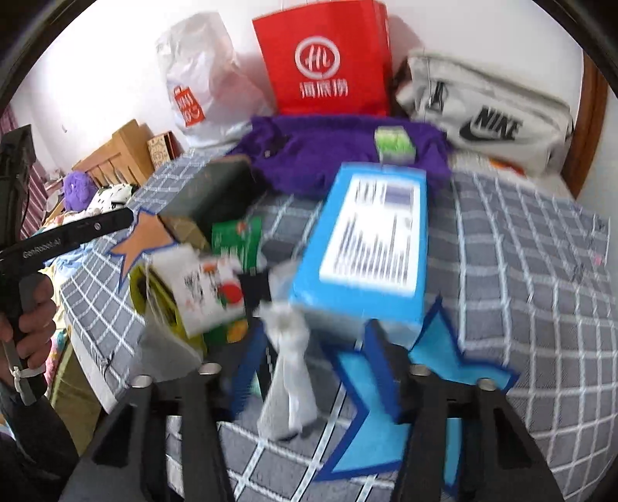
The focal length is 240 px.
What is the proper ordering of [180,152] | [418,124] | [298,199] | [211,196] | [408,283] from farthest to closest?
[180,152]
[418,124]
[298,199]
[211,196]
[408,283]

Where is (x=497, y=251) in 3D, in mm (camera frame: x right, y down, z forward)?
(188, -12, 190)

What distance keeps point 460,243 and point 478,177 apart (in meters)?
0.155

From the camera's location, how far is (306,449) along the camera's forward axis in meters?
0.135

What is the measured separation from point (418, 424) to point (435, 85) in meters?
0.444

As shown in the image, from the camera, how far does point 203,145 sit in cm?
48.5

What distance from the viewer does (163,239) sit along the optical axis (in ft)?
0.997

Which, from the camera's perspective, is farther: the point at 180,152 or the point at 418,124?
the point at 180,152

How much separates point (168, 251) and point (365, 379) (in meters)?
0.223

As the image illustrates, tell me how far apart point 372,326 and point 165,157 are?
986mm

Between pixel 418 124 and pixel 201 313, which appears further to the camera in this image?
pixel 418 124

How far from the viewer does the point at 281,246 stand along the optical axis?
0.255m

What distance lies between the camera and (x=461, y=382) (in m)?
0.137

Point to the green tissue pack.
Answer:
(394, 145)

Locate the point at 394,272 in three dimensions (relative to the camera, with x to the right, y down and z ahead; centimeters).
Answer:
(5.2, 0.6, 14.8)

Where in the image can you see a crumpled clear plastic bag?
(288, 371)

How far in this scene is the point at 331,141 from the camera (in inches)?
14.81

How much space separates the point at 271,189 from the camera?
31.6 cm

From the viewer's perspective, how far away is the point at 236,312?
0.549 feet
